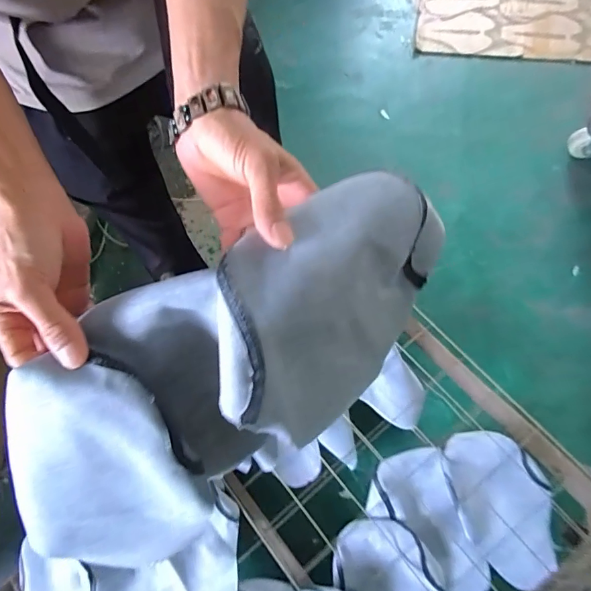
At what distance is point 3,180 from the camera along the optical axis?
286mm

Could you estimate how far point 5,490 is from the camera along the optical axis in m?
1.14

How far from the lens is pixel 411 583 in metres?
0.89

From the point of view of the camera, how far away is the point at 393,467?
94.9cm

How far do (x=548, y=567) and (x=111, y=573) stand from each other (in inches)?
35.06

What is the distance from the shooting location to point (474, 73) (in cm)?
153.3

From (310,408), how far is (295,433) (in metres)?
0.02

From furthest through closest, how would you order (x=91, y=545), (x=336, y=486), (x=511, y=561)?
1. (x=336, y=486)
2. (x=511, y=561)
3. (x=91, y=545)

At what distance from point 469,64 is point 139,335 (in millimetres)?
1660

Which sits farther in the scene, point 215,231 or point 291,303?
point 215,231

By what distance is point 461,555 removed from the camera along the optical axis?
0.91 meters

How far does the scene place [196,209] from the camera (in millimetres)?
1346

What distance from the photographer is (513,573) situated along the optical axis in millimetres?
888

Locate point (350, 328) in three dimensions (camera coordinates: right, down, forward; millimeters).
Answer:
(43, 27, 354)

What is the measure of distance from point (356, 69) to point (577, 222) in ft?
2.91

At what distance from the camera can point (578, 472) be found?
968 mm

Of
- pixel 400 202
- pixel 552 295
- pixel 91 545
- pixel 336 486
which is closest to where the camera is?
pixel 400 202

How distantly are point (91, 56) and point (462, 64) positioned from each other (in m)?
1.48

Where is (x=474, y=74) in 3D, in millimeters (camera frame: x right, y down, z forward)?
(614, -774, 1529)

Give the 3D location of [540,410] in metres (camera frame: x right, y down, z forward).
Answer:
(0.598, 0.283, 1.123)

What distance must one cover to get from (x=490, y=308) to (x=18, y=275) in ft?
4.08

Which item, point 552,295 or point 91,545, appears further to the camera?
point 552,295

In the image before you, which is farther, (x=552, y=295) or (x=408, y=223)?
(x=552, y=295)
